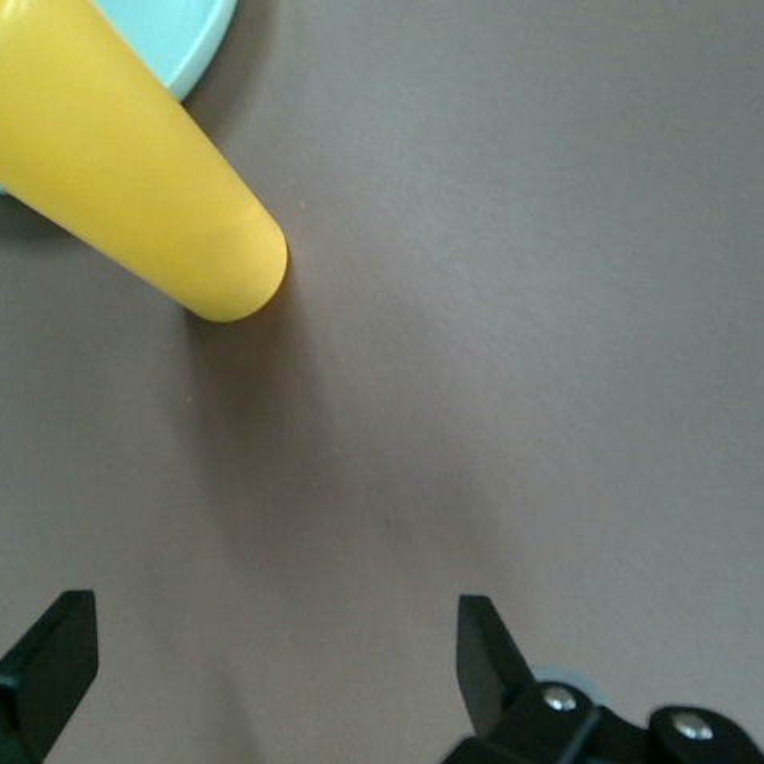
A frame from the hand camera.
**With the gripper at the image centre, which of its sides is less likely to bump the plate at (177,35), right or left?**
right

**Would at least one of these be false in the camera view: 'the yellow squeeze bottle at (31,88) is left of the gripper', 'the gripper is right of the yellow squeeze bottle at (31,88)'?**
no

